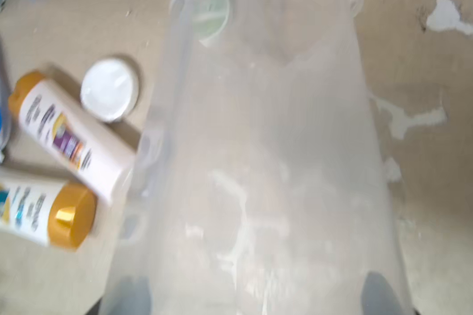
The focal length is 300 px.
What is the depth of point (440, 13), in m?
0.19
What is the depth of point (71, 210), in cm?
21.2
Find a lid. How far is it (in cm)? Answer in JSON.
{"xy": [111, 85], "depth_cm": 23.2}
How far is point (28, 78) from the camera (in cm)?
23.7
